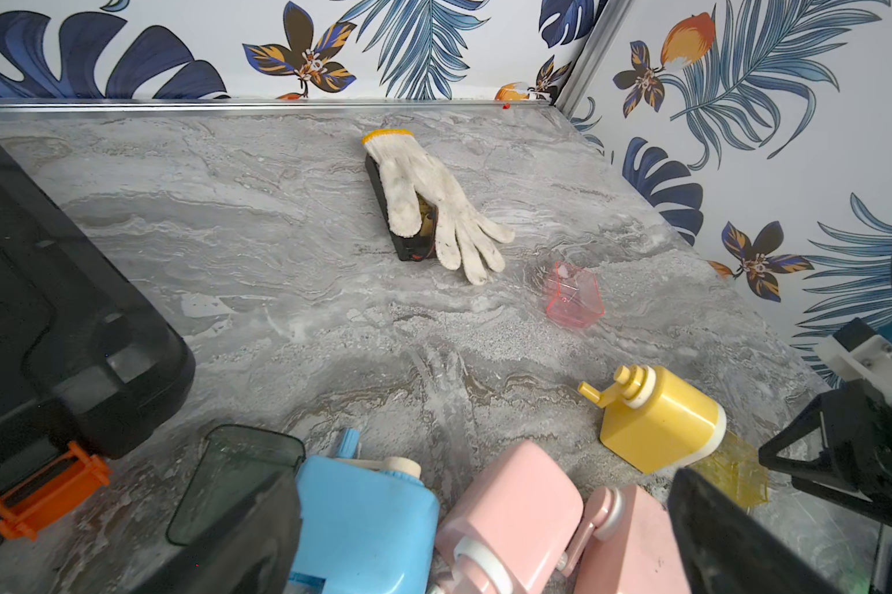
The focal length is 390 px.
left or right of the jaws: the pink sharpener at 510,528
The answer is right.
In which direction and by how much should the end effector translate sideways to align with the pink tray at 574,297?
Approximately 4.0 inches to the right.
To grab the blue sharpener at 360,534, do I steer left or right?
Left, as far as I can tell.
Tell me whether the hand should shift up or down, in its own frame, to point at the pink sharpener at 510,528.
The gripper should go down.
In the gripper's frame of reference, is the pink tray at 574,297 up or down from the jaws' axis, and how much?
Move 5.4 inches down.
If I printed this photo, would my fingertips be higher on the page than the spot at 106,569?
Yep.
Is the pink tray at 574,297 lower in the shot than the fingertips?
Nope.
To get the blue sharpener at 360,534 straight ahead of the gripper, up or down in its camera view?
Needs to go down.
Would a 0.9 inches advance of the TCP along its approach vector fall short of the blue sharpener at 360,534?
Yep
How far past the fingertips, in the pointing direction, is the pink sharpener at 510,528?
Looks like 2.5 inches.
